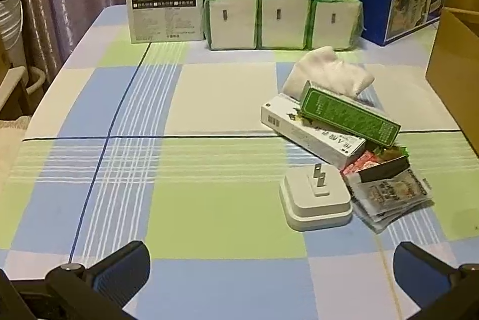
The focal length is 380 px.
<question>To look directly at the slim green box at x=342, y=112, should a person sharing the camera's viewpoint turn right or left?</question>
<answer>Right</answer>
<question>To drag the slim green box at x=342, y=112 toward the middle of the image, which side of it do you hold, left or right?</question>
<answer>Left</answer>
